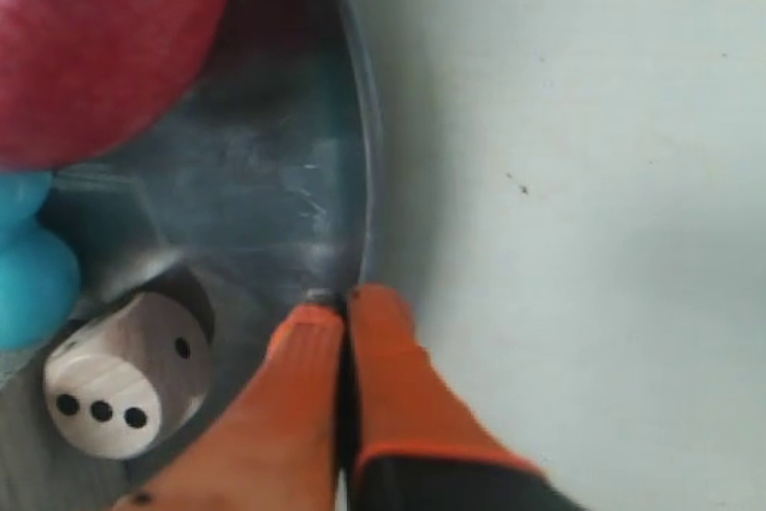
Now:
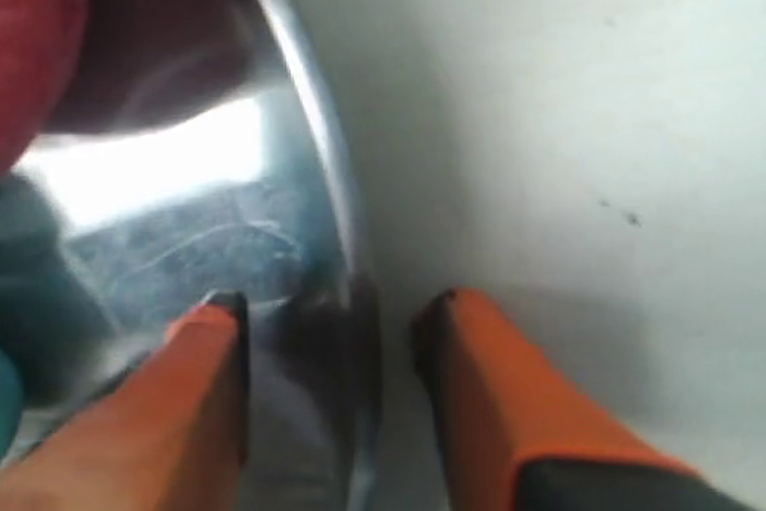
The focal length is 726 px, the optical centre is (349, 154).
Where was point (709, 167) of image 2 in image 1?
[578, 166]
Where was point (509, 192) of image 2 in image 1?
[450, 155]
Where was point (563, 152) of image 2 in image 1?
[491, 137]
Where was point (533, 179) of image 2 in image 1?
[467, 150]
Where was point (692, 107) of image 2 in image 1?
[578, 125]
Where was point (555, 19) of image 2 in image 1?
[508, 48]
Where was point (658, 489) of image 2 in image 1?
on the gripper
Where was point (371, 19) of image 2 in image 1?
[385, 16]
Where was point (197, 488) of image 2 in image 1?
on the gripper
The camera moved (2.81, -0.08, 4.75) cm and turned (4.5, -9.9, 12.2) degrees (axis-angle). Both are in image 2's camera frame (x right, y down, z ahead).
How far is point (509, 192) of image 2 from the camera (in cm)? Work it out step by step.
Same point in image 1: (450, 155)
Lens distortion: small
Without the rotation = (450, 155) rotated by (-4.5, 9.9, -12.2) degrees = (586, 177)
Disparity in x = 586 - 509 = 77 px
Pixels from centre = 586 - 349 = 237 px
Depth = (focal length * move right - pixels from centre * move ahead) / disparity = (726 * 2.81 - 237 * 4.75) / 77 = (2040.06 - 1125.75) / 77 = 914.31 / 77 = 11.9 cm
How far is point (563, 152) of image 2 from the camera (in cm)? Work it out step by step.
Same point in image 1: (491, 137)
Lens distortion: small
Without the rotation = (491, 137) rotated by (-4.5, 9.9, -12.2) degrees = (625, 149)
Disparity in x = 625 - 563 = 62 px
Pixels from centre = 625 - 349 = 276 px
Depth = (focal length * move right - pixels from centre * move ahead) / disparity = (726 * 2.81 - 276 * 4.75) / 62 = (2040.06 - 1311) / 62 = 729.06 / 62 = 11.8 cm
